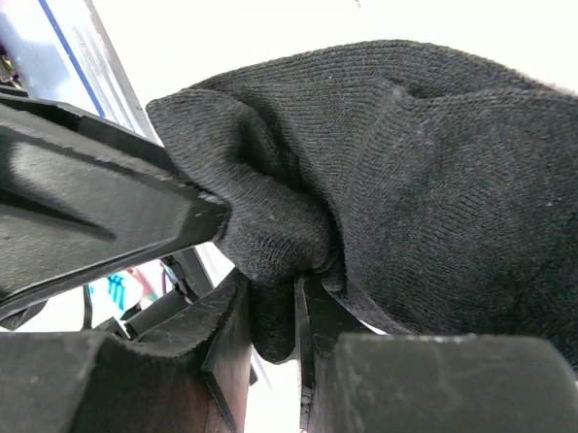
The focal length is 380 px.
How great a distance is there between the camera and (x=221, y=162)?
10.5cm

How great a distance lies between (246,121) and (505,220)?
0.067 m

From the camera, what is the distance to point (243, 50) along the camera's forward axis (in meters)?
0.121

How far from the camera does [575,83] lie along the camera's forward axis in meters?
0.060

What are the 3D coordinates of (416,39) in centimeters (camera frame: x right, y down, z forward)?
(2.5, -3.5, 7.6)

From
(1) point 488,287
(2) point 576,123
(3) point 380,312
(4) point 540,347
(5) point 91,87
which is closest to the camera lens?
(4) point 540,347

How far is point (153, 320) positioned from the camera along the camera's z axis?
12.73 inches

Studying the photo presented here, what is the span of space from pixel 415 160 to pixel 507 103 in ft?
0.066

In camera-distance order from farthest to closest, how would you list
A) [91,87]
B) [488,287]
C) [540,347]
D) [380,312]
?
1. [91,87]
2. [380,312]
3. [488,287]
4. [540,347]

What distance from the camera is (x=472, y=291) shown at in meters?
0.086

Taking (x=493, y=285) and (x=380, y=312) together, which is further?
(x=380, y=312)

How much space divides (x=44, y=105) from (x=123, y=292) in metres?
0.537

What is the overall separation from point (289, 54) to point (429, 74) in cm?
4.3

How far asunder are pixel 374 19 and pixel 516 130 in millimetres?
37

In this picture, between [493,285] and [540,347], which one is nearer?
[540,347]

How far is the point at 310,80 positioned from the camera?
3.76 inches

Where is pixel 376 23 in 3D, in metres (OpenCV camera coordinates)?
(0.019, -0.041, 0.081)

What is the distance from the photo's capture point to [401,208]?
9.0 centimetres

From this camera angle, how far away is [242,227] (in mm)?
111

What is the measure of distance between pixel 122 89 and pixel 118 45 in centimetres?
3.4

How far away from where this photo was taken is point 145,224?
11.2cm

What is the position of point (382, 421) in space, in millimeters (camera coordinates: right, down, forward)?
(7, 16, 29)

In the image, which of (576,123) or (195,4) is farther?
(195,4)
